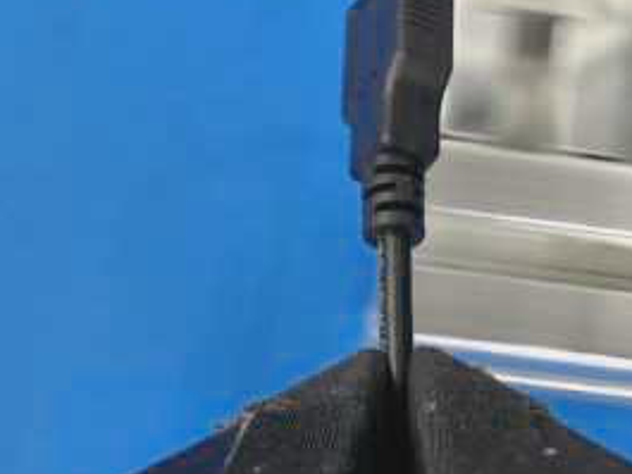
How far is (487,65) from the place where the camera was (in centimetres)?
22.2

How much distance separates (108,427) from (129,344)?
1.3 cm

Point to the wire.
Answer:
[397,256]

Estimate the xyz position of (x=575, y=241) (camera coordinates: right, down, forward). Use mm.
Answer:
(36, 1, 215)

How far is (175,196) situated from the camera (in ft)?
0.807

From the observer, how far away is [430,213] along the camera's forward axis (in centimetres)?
21.7

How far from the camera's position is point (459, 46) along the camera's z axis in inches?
8.79

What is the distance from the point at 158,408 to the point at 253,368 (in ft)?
0.051

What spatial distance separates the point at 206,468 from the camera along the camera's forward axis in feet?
0.353

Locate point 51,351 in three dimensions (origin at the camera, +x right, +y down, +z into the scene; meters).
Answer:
(-0.040, 0.018, 0.239)

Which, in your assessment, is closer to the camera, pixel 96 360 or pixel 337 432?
pixel 337 432

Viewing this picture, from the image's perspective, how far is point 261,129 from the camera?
0.817ft

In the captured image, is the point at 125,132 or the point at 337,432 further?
the point at 125,132

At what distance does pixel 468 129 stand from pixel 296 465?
11.9 centimetres

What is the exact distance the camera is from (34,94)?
25.1 cm

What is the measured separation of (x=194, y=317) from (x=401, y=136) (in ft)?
0.274

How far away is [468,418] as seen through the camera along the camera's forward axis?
121mm
